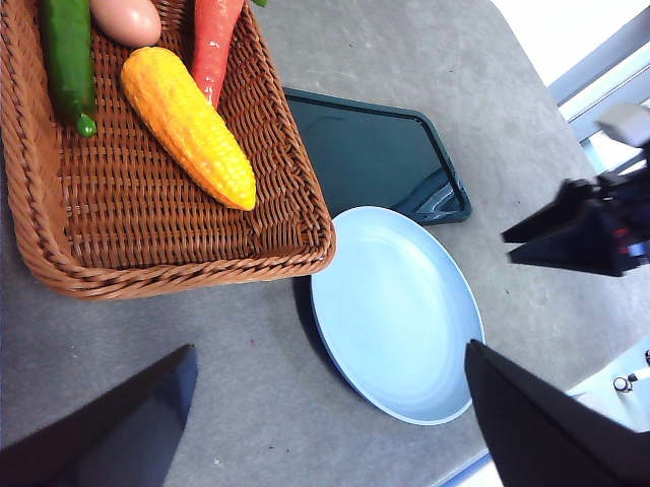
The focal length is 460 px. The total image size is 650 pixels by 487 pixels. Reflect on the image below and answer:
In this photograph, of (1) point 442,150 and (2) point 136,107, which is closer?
(2) point 136,107

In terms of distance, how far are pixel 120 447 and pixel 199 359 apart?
0.232 metres

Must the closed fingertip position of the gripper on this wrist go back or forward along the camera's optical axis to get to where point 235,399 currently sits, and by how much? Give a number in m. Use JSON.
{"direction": "forward", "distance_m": 0.188}

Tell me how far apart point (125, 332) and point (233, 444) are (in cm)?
9.9

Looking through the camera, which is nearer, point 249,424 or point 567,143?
point 249,424

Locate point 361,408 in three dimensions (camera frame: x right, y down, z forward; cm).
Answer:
(2.3, 13.1, 36.8)

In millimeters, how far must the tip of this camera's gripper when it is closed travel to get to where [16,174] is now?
206

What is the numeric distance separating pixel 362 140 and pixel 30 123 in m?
0.344

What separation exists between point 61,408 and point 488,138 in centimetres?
67.7

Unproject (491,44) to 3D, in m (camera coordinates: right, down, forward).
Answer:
(0.327, -0.414, 0.958)

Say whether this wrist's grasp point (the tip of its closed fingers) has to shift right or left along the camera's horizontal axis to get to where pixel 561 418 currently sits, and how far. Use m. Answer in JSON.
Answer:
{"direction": "right", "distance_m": 0.039}

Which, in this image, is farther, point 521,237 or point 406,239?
point 406,239

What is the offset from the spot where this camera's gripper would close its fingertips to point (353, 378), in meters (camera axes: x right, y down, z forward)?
(0.015, 0.074, 0.232)

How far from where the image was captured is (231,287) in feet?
1.143

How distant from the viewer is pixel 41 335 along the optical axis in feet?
0.862

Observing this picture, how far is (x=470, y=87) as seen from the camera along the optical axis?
2.600ft

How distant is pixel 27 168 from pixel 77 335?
0.099 metres

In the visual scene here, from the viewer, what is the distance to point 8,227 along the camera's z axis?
277 millimetres

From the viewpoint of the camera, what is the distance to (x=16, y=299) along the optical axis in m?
0.264

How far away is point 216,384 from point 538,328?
1.393ft

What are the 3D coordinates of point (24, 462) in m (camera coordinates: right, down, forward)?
(-0.048, 0.034, 0.071)

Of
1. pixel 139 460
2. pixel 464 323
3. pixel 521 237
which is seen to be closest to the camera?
pixel 139 460

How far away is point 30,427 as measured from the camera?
0.241m

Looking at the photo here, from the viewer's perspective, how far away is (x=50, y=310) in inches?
10.66

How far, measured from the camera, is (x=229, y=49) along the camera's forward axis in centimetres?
39.3

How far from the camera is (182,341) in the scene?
30.8 cm

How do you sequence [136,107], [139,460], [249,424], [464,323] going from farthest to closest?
1. [464,323]
2. [136,107]
3. [249,424]
4. [139,460]
